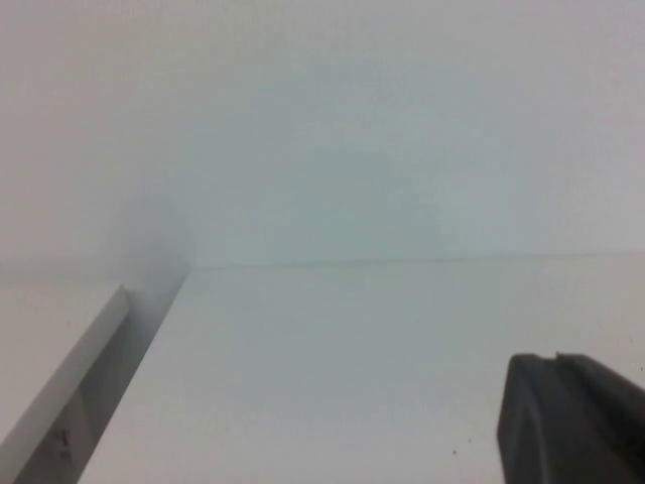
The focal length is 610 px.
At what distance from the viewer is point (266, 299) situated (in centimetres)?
54.0

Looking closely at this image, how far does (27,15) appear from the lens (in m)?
0.509

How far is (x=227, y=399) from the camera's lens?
0.414 m

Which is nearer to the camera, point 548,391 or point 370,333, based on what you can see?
point 548,391

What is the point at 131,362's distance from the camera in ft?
2.122

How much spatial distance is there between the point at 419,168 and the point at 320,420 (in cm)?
25.2

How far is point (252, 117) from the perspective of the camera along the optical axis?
52.9 centimetres

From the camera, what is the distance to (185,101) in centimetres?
52.8

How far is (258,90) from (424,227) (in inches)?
7.63

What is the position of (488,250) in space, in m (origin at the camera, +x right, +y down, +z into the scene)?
(0.161, 0.000, 0.574)

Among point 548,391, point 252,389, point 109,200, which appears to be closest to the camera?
point 548,391

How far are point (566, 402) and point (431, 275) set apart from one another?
0.473 m

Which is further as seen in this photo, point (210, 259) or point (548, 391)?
point (210, 259)

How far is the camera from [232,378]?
436 millimetres

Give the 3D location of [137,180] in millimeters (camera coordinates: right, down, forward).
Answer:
(-163, -63, 560)

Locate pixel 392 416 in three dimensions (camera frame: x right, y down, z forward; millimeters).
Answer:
(48, 105, 385)

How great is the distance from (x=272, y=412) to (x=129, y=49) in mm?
324

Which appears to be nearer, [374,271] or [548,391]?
[548,391]

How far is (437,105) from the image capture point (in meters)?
0.515

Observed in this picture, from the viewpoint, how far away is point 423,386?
16.19 inches

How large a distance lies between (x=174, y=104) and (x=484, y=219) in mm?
294

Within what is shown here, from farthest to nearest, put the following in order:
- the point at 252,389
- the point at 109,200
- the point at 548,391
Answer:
the point at 109,200, the point at 252,389, the point at 548,391

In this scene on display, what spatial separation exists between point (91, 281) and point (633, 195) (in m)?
0.512
